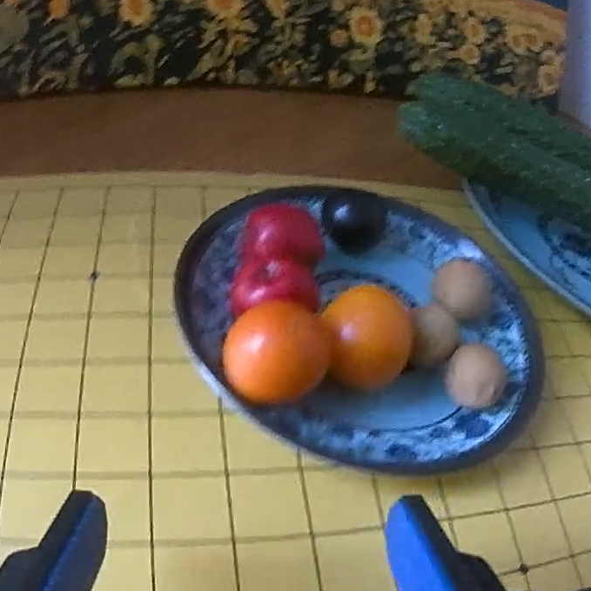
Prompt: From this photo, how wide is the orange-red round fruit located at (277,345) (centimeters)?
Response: To grasp the orange-red round fruit located at (277,345), the gripper must open about 3.1 centimeters.

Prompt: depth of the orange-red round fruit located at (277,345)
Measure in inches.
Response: From where the picture was taken, the orange-red round fruit located at (277,345) is about 5.8 inches away.

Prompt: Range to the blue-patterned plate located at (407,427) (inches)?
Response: From the lens, the blue-patterned plate located at (407,427) is about 6.9 inches away.

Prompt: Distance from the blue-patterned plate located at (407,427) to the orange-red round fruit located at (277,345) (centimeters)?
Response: Measured in 3D, the distance from the orange-red round fruit located at (277,345) to the blue-patterned plate located at (407,427) is 6.0 centimeters.

